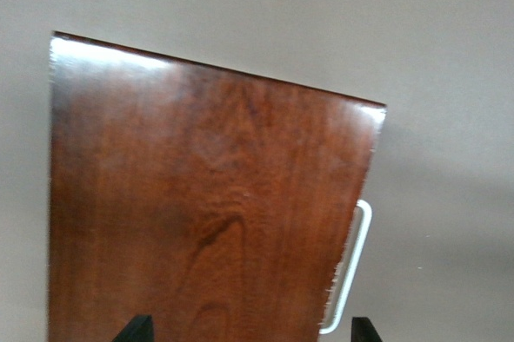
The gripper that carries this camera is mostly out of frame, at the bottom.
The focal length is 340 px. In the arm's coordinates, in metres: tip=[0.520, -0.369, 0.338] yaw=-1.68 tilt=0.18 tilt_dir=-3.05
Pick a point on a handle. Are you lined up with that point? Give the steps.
Handle: pixel (346, 272)
Spot straight below the gripper: (255, 240)
Error right in the image ~ 0.138 m
Error up in the image ~ -0.143 m
Image right, in the arm's axes = (cos(yaw), sin(yaw)) = (cos(-1.68), sin(-1.68)) = (-0.109, -0.994)
Image up, in the arm's axes = (-sin(yaw), cos(yaw)) = (0.994, -0.109)
Move = error right * image right + error up * image up = 0.138 * (-0.109, -0.994) + (-0.143) * (0.994, -0.109) = (-0.157, -0.122) m
Goal = tip + move = (0.520, -0.369) + (-0.157, -0.122) = (0.363, -0.491) m
Distance to move = sqrt((-0.157)**2 + (-0.122)**2) = 0.199 m
Lined up (within 0.02 m)? 0.199 >= 0.02, so no
